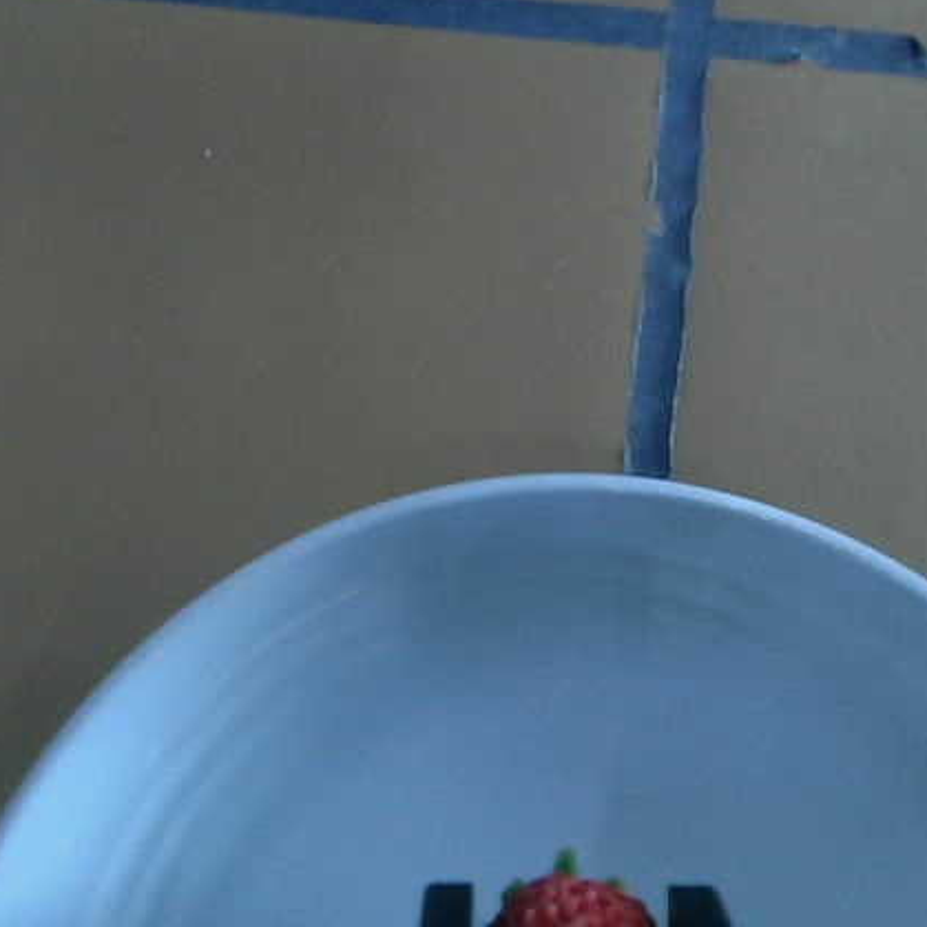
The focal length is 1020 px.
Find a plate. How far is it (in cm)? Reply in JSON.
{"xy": [675, 682], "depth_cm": 19.5}
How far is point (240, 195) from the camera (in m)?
0.224
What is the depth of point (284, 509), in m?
0.207
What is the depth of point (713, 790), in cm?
19.2
